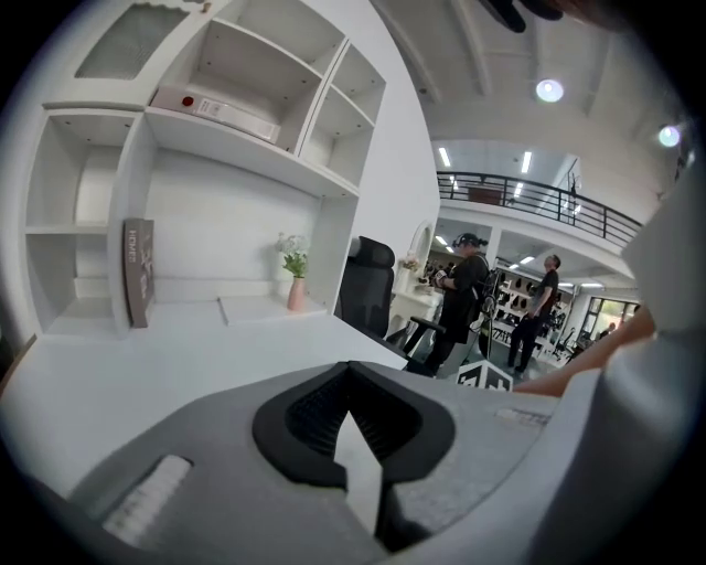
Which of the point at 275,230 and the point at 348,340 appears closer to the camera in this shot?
the point at 348,340

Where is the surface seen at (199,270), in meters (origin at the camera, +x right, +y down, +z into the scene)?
(-0.558, -0.035, 0.482)

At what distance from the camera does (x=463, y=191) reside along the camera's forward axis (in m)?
3.52

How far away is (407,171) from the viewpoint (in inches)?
50.10

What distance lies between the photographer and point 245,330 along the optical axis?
17.20 inches

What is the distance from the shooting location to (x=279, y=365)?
0.35m

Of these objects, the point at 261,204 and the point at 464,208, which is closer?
the point at 261,204

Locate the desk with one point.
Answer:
(167, 375)

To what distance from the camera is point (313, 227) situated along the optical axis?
0.80 metres

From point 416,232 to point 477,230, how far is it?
3116 millimetres

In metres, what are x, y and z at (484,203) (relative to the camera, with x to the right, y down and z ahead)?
(3.170, -1.836, 3.143)

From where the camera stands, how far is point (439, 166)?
16.639ft

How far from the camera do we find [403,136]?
1.08 metres

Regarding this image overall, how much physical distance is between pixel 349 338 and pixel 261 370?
0.31 m

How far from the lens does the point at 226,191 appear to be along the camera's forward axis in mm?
474

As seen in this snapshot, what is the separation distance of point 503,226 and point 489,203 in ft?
2.40

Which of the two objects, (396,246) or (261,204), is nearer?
(261,204)

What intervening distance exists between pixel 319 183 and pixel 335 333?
0.56 m
